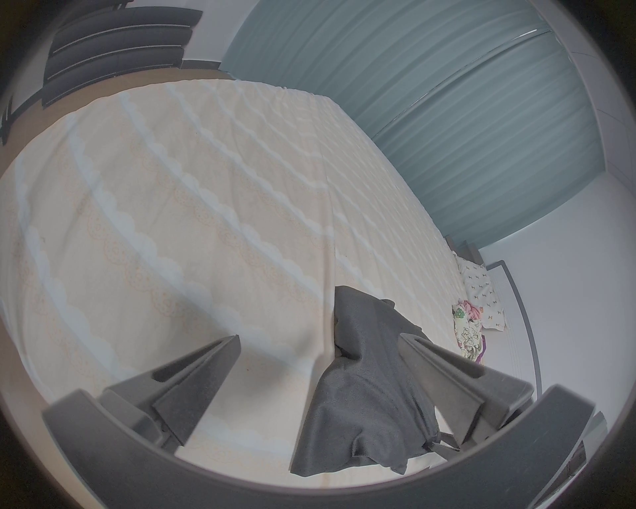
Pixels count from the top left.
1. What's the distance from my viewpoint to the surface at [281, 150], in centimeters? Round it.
Roughly 26 centimeters
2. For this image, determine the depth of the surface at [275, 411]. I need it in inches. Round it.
Roughly 4 inches
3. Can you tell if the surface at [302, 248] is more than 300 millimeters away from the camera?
No
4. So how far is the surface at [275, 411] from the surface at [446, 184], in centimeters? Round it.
Roughly 183 centimeters
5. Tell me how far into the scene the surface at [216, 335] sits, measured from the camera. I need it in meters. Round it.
Roughly 0.11 meters
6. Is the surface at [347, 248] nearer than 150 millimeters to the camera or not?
No
